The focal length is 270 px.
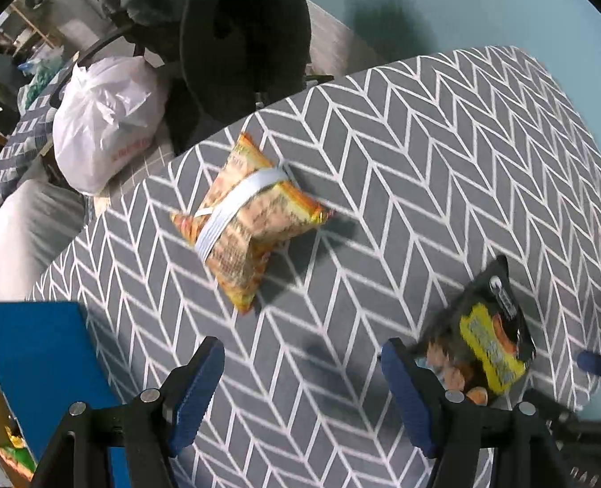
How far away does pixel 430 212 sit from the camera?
0.548 ft

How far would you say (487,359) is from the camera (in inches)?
5.04

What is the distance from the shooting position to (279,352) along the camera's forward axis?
16.3 cm

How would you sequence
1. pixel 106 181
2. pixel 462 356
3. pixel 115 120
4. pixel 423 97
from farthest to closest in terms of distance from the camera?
1. pixel 106 181
2. pixel 115 120
3. pixel 423 97
4. pixel 462 356

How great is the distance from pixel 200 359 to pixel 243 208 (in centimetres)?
7.1

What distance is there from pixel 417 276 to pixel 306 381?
0.322 ft

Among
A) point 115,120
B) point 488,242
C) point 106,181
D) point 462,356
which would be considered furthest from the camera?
point 106,181

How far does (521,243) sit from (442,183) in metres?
0.079

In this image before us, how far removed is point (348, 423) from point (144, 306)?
0.556 ft

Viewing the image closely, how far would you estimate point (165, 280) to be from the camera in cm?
17.9

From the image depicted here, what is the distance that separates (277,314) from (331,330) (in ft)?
0.115

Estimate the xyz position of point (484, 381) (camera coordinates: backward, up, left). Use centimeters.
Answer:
(-12.6, -8.3, -11.6)

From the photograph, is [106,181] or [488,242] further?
[106,181]

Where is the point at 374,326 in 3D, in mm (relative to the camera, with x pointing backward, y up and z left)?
(-160, -51, -46)

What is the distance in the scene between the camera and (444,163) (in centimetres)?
17.1

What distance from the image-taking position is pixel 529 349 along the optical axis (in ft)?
0.403

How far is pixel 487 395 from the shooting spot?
0.124 metres

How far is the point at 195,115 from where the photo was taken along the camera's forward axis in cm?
44.6

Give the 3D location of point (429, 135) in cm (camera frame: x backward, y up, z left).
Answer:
(-17.5, 8.2, -9.4)

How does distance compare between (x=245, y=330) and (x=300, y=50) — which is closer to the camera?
(x=245, y=330)

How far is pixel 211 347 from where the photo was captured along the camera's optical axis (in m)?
0.095

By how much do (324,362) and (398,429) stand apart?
0.075m

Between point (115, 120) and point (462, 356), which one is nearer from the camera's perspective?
point (462, 356)
